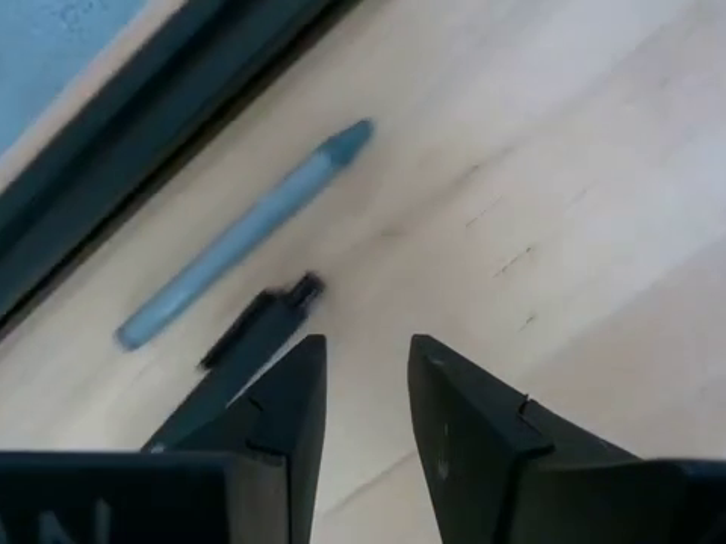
[request] So how far away from us is the grey-blue pen near (245, 234) in this picture?
[reply] 12.4 centimetres
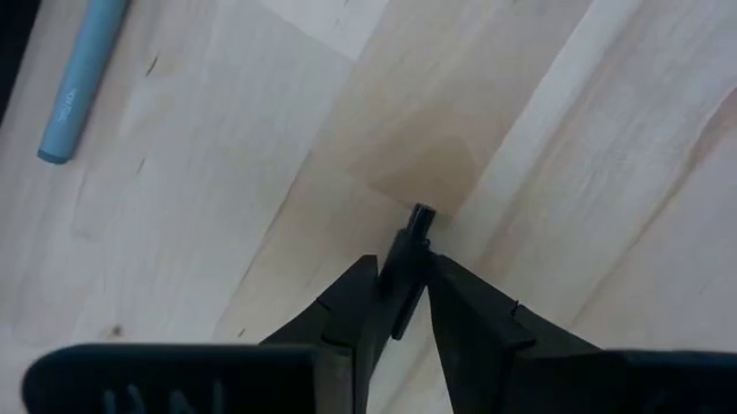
[request] So how far away from us is the thin dark pen near (410, 259) in this picture?
[reply] 10.3 centimetres
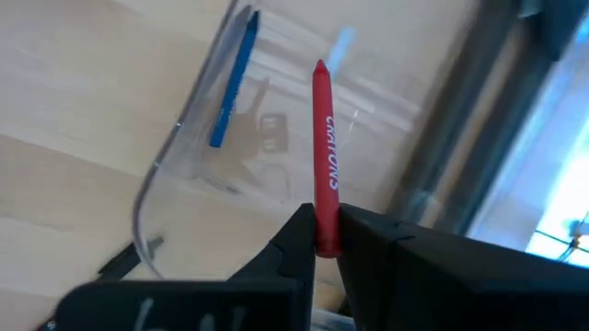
[request] So how far away from us is point (160, 39) in this picture?
[reply] 17.8 centimetres
